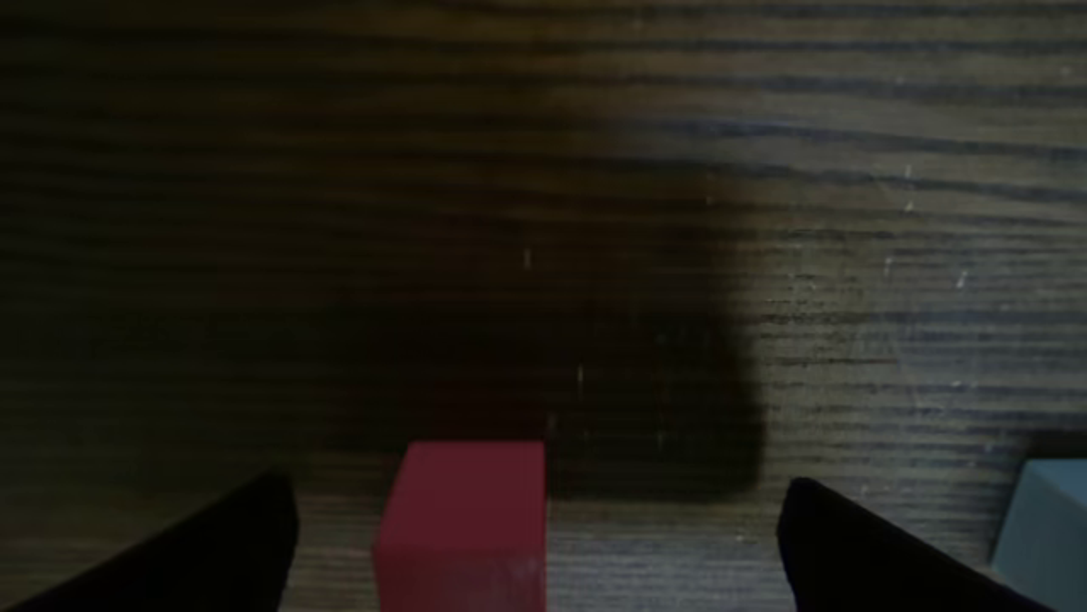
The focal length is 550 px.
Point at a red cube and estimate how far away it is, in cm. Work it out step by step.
Pixel: (461, 517)
Opposite edges: (381, 526), (546, 526)
Size in the image = 546 - 381 = 165 px
Real size ≈ 2.6 cm
Depth = focal length × real size / size in the image = 550 × 2.6 / 165 = 8.7 cm
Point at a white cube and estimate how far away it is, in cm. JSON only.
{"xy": [1045, 527], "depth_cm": 9.9}
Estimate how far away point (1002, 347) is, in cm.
9.6
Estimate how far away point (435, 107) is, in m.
0.086
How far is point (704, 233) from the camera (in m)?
0.091
